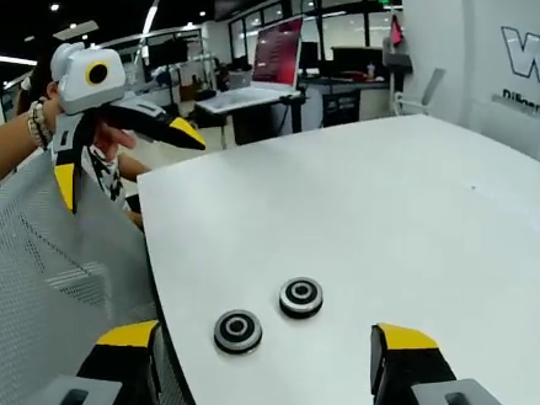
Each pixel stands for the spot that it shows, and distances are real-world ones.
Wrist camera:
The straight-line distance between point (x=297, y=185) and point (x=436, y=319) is 12.5 in.
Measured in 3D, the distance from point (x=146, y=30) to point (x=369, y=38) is 153.0 in.
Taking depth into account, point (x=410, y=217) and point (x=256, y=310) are 10.5 in apart.
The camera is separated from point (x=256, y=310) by 9.7 in.
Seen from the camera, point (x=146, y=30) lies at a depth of 144.5 in.
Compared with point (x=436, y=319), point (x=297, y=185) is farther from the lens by 9.9 in.
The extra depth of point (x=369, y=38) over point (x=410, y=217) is 88.6 in.
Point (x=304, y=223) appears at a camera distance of 14.4 in.
